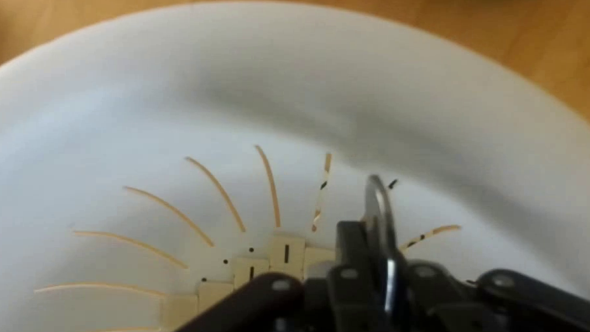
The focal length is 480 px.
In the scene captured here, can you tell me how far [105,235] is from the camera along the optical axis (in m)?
0.186

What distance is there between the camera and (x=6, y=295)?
6.92 inches

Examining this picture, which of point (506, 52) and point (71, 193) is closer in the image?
point (71, 193)

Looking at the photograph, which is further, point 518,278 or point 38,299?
point 38,299

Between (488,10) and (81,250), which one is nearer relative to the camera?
(81,250)

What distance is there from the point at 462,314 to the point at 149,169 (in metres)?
0.124

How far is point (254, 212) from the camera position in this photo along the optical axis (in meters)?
0.188

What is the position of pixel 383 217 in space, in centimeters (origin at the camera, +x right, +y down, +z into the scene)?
(2.7, 1.6, 15.0)

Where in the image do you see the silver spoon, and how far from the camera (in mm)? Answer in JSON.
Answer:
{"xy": [382, 216], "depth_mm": 150}

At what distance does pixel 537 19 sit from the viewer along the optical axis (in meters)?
0.277

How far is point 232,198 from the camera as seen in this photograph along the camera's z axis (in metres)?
0.187

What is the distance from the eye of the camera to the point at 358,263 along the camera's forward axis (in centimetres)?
13.4

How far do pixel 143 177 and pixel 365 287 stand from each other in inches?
3.99

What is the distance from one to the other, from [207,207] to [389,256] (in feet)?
0.263

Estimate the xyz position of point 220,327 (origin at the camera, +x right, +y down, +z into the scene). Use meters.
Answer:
(-0.016, 0.035, 0.101)

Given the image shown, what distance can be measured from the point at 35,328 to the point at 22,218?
46 millimetres

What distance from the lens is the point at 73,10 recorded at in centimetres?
29.9

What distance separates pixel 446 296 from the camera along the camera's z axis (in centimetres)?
11.6
